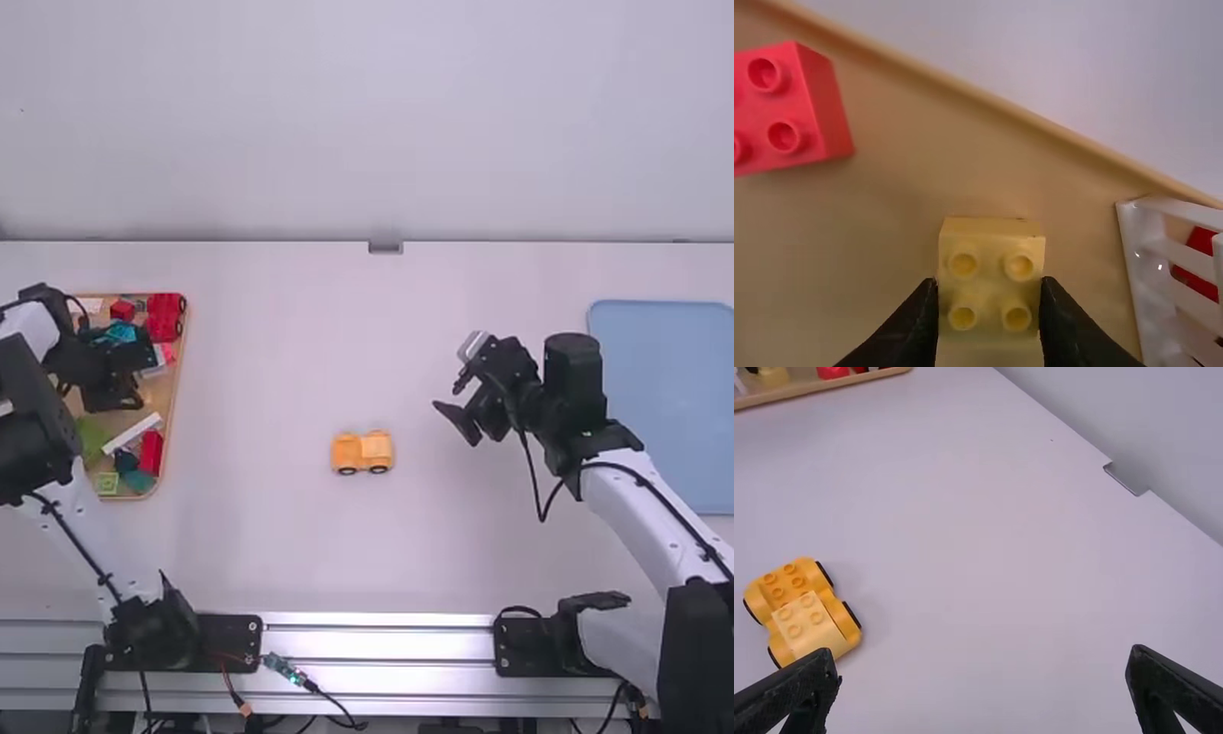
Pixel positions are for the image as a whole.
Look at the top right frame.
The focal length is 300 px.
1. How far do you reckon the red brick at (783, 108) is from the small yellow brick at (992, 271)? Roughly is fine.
0.08m
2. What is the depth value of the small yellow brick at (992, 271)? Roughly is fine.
0.09m
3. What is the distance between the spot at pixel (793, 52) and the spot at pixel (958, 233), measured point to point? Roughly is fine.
0.07m
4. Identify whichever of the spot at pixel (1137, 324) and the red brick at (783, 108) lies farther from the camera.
the spot at pixel (1137, 324)
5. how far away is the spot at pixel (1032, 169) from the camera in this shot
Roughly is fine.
0.11m
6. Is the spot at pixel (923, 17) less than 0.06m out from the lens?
no
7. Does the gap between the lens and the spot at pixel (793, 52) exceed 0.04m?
yes
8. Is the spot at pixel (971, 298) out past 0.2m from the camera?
no
